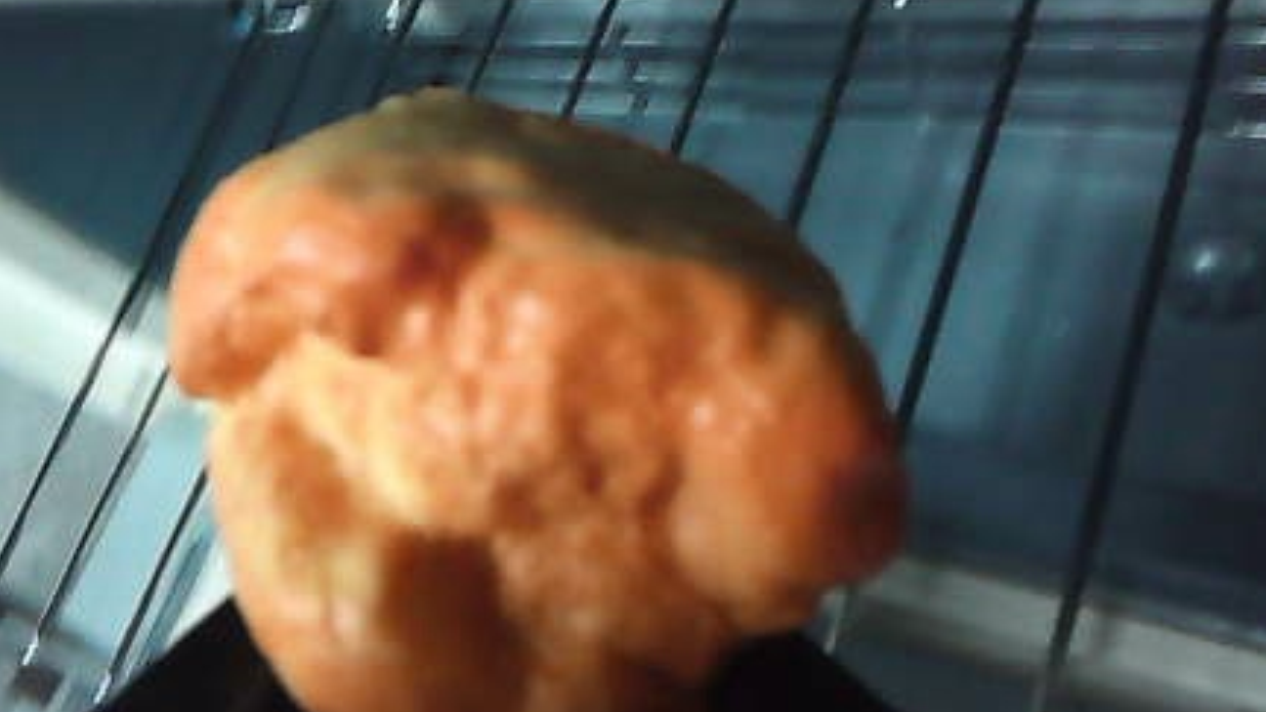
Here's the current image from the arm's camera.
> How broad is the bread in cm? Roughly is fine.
Approx. 5 cm.
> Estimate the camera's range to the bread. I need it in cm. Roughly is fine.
Approx. 8 cm.
